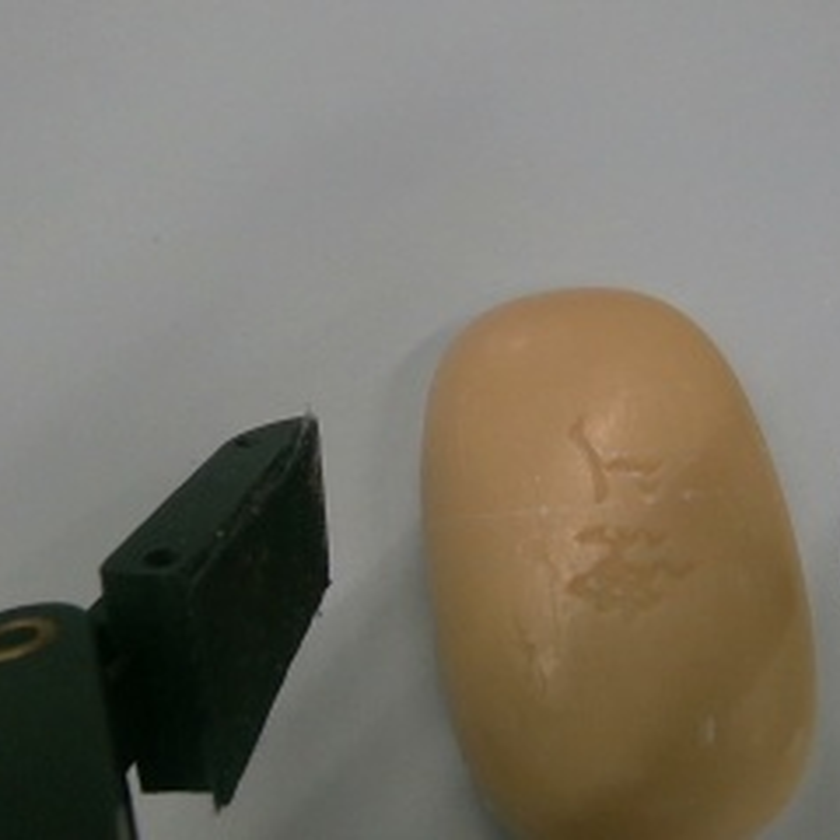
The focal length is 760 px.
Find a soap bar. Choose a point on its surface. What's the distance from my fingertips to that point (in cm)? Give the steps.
Where the fingertips would meet: pixel (576, 463), depth ≈ 11.2 cm
Soap bar: pixel (617, 589), depth ≈ 10.7 cm
Forward = object depth - fingertip depth = 10.7 - 11.2 = -0.5 cm
Right of the fingertips ≈ 0.5 cm
Down from the fingertips ≈ 1.8 cm
Distance = √(forward² + right² + down²) = √((-0.5)² + 0.5² + 1.8²) = 1.9 cm
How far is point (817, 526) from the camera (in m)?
0.14
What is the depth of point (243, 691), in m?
0.07
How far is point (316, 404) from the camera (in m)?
0.14
